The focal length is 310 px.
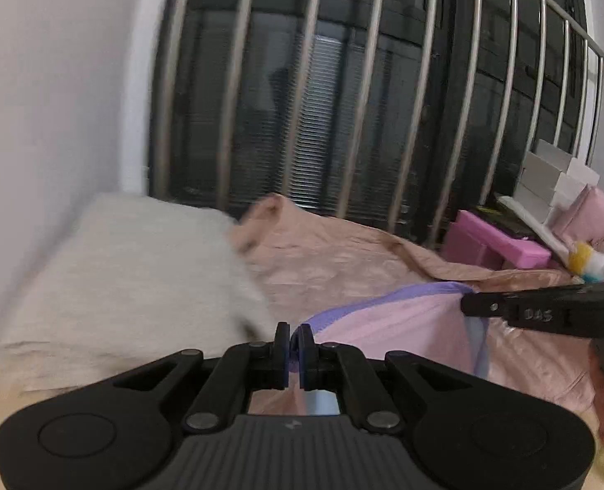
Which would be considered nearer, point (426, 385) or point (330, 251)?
point (426, 385)

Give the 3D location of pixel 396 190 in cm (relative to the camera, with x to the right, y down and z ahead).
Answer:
(22.1, -12.9, 69.9)

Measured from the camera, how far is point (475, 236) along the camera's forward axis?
2.143ft

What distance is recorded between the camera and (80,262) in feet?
0.963

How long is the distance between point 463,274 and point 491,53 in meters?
0.581

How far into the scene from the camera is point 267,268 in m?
0.541

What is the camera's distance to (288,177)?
647 millimetres

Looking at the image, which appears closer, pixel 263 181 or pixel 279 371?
pixel 279 371

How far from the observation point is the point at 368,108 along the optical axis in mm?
624

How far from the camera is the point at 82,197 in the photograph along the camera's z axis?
46.5 centimetres

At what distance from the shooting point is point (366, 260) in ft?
2.046

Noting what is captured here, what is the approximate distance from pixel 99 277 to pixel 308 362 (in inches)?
11.56

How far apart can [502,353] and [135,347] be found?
0.489 m

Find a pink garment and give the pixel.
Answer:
(394,325)

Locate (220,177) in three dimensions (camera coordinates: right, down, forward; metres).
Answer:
(-0.169, -0.142, 0.620)

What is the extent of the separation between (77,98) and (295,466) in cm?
58.4

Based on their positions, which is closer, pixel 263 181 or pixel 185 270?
pixel 185 270

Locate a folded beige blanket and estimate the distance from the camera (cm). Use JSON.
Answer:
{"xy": [130, 271], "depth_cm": 30.4}

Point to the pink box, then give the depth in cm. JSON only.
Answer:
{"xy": [498, 242], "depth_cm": 57.7}

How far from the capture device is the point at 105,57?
43.3 centimetres

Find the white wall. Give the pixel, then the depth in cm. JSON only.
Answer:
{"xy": [47, 118], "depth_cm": 31.0}
